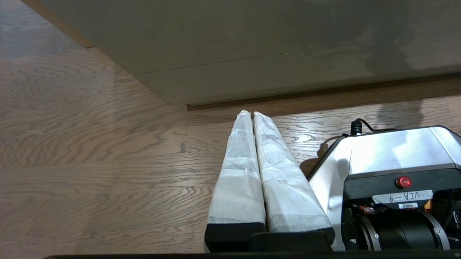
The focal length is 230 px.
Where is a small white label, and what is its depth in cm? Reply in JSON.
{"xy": [418, 195], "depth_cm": 55.3}
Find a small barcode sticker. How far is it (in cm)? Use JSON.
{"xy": [402, 205], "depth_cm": 55.5}
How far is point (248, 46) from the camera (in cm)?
49.7
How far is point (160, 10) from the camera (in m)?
0.368
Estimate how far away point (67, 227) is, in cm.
89.6
